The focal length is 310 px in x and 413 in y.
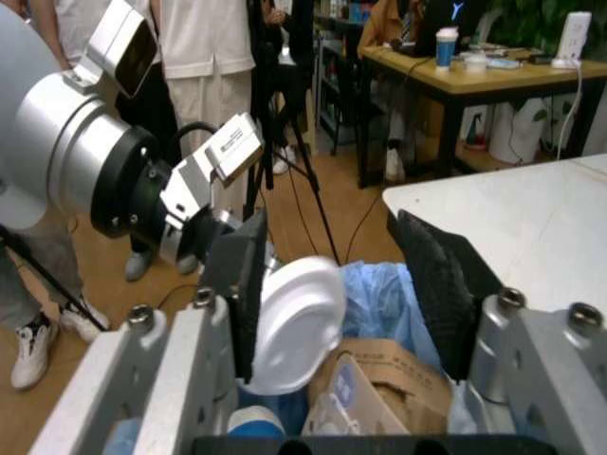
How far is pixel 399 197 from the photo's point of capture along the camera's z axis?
535 mm

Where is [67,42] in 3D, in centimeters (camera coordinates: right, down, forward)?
(-91.0, -55.1, 118.3)

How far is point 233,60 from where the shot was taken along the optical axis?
0.93 m

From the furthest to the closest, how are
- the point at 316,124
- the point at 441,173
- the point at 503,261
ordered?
the point at 316,124 → the point at 441,173 → the point at 503,261

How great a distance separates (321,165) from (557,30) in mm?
1722

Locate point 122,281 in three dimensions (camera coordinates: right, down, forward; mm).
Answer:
(-990, 211, 1695)

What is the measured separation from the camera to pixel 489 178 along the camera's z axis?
0.56m

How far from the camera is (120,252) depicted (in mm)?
1882

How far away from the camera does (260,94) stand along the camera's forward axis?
42.94 inches

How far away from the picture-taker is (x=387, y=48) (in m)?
1.91

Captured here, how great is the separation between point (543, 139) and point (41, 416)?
342.6 cm

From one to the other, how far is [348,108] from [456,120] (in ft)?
3.69

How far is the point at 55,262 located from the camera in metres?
1.27

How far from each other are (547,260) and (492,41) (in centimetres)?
264.7

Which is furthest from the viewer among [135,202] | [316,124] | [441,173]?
[316,124]

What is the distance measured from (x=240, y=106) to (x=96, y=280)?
1.28 metres

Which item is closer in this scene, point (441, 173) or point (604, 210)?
point (604, 210)

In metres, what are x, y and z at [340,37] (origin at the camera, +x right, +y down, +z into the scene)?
(0.374, -1.388, 2.934)

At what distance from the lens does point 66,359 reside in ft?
4.37

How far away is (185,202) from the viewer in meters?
0.26

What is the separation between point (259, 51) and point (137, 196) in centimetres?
88.6

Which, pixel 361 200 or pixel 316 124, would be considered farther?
pixel 316 124

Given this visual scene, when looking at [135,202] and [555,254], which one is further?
[555,254]
